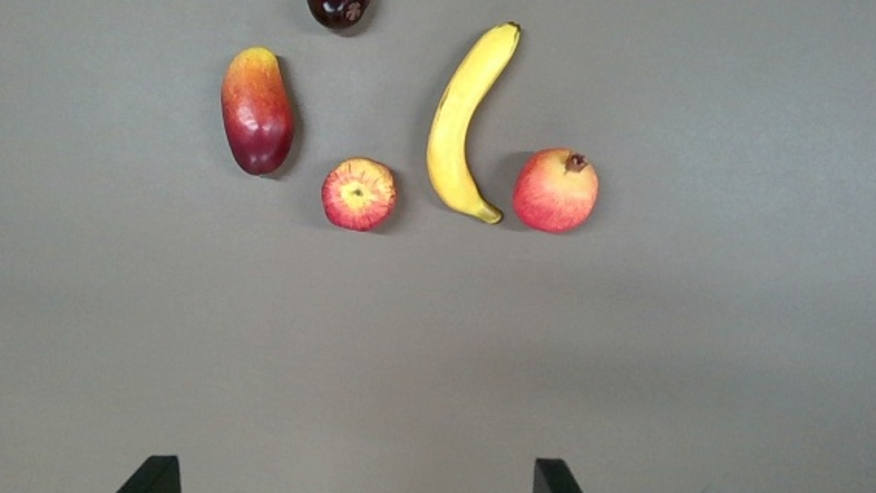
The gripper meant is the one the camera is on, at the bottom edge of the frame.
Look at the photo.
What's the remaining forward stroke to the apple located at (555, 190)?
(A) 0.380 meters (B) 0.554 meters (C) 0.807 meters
A

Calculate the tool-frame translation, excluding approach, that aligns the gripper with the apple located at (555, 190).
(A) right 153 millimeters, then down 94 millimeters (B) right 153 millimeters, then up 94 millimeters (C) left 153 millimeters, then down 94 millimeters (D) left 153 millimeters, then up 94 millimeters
B

